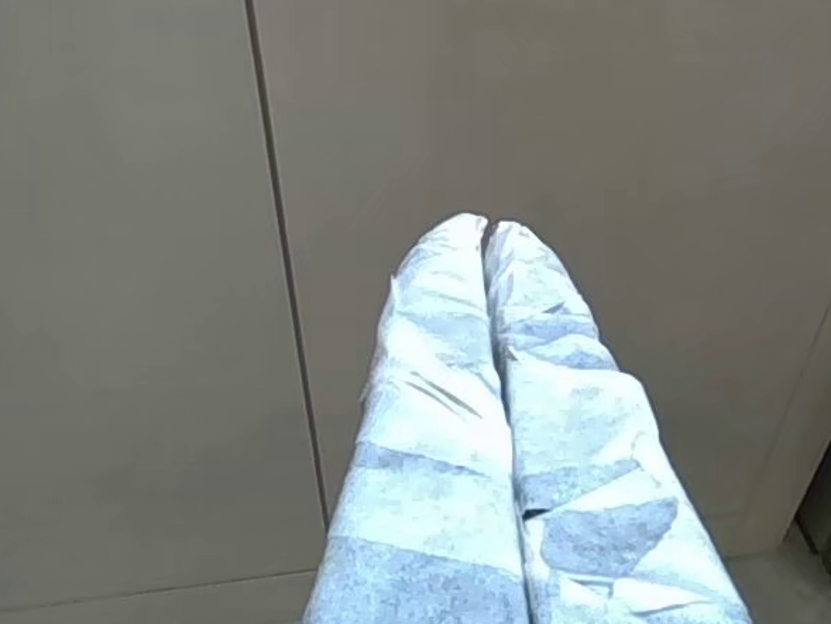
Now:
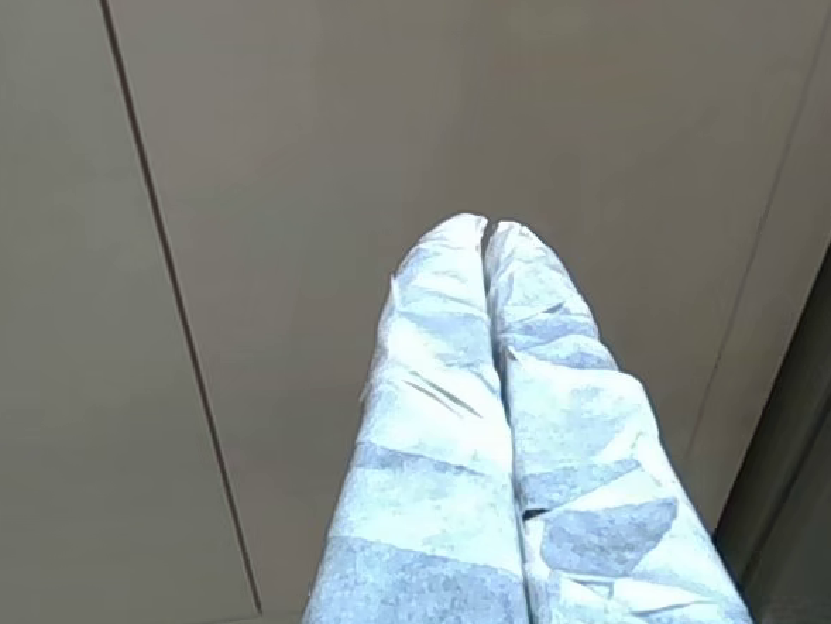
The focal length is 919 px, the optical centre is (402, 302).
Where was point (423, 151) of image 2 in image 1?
[558, 12]
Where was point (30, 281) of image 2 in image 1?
[118, 166]
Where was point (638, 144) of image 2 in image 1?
[789, 8]
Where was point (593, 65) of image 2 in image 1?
out of view
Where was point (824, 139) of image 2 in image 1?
out of view
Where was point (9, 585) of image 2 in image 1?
[70, 529]
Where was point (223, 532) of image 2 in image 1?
[302, 470]
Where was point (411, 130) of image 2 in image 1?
out of view
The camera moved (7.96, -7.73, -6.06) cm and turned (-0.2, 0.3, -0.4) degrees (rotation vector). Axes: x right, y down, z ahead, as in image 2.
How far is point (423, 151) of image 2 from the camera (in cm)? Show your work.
Match in image 1: (558, 12)
Lens distortion: small
Corrected for the turn = (558, 12) rotated by (0.2, -0.3, 0.4) degrees = (555, 10)
Disparity in y = 10 − 151 = -141 px
Pixels from centre = 10 − 302 = -292 px
Depth = (focal length × move down − pixels from centre × move ahead) / disparity = (919 × (-7.73) − (-292) × (-6.06)) / (-141) = (-7103.87 − 1769.52) / (-141) = -8873.39 / (-141) = 62.9 cm
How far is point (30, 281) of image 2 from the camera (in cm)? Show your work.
Match in image 1: (118, 166)
Lens distortion: small
Corrected for the turn = (118, 166) rotated by (0.2, -0.3, 0.4) degrees = (114, 160)
Disparity in y = 160 − 281 = -121 px
Pixels from centre = 160 − 302 = -142 px
Depth = (focal length × move down − pixels from centre × move ahead) / disparity = (919 × (-7.73) − (-142) × (-6.06)) / (-121) = (-7103.87 − 860.52) / (-121) = -7964.39 / (-121) = 65.8 cm
